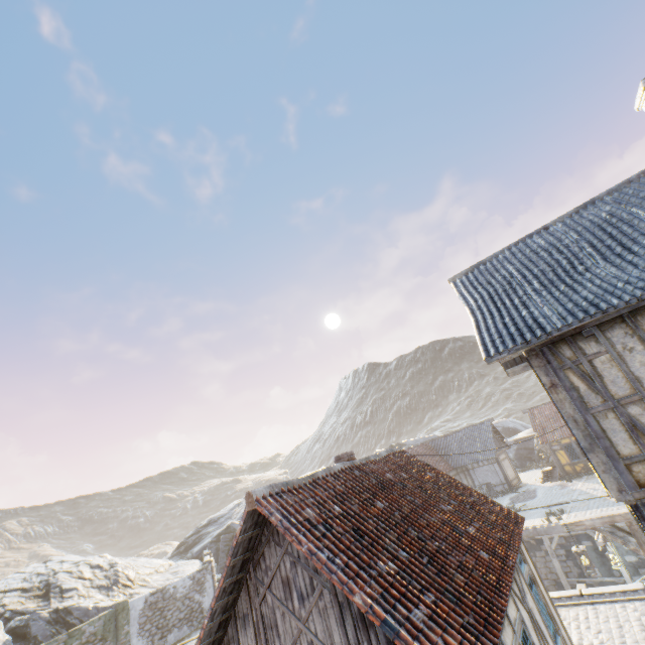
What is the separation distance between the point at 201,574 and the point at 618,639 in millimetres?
22933

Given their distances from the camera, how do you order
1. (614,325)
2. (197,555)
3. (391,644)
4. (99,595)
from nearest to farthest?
1. (391,644)
2. (614,325)
3. (99,595)
4. (197,555)

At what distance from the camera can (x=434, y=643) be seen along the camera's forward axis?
14.6ft

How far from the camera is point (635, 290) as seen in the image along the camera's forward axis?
5.68m

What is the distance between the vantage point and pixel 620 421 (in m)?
5.79

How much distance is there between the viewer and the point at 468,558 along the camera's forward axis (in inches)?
266

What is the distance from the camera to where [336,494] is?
750cm

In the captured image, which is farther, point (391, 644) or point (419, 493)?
point (419, 493)

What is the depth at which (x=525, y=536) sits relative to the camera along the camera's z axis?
59.6ft

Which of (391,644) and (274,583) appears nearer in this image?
(391,644)

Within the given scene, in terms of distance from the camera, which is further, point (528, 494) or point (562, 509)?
point (528, 494)

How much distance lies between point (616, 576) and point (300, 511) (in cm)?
1909

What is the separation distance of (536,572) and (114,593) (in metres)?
28.4

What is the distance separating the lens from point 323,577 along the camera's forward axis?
581 centimetres

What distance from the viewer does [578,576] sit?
16.3 metres

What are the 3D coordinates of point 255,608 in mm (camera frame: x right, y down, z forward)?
(-1356, 5783, 6527)

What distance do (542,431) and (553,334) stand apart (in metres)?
27.8

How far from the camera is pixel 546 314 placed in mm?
6621

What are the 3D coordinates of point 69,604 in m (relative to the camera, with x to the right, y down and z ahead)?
(-15.04, 16.72, 19.14)

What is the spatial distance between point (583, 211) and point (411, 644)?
32.5ft

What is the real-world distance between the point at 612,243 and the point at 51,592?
35.3 metres

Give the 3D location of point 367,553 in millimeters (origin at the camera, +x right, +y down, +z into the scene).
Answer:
(803, 4141, 5773)

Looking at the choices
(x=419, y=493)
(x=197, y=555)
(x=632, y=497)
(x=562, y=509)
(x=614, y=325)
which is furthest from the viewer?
(x=197, y=555)
